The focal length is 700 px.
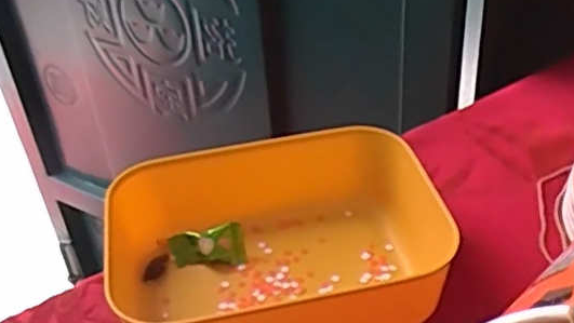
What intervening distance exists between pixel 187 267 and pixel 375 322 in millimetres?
138

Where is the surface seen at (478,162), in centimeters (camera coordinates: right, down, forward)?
(14.3, 0.1, 52.2)

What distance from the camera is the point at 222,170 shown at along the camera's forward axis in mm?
469

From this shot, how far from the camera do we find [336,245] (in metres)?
0.459

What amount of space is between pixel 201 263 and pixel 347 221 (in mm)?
103

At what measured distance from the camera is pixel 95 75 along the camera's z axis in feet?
3.368

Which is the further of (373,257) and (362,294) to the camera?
(373,257)

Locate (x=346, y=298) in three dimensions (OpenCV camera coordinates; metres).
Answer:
(0.030, 0.070, 0.355)

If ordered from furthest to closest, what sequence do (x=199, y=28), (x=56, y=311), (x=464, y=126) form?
(x=199, y=28) → (x=464, y=126) → (x=56, y=311)

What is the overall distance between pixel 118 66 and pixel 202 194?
1.771 ft

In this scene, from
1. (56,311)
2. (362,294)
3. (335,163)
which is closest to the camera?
(362,294)

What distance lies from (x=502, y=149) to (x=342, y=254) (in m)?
0.168

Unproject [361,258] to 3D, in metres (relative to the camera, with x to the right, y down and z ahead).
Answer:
(0.048, 0.063, 0.447)

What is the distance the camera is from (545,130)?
0.559 m

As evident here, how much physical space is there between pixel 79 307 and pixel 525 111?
387mm

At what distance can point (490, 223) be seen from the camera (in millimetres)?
471

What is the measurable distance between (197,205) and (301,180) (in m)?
0.073

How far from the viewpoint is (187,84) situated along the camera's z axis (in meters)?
0.865

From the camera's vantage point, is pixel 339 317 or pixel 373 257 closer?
pixel 339 317

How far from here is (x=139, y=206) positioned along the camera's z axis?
45.4cm

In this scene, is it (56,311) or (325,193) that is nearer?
(56,311)

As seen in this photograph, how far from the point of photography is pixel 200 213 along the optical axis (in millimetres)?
475

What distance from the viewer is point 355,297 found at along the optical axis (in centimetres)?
35.6
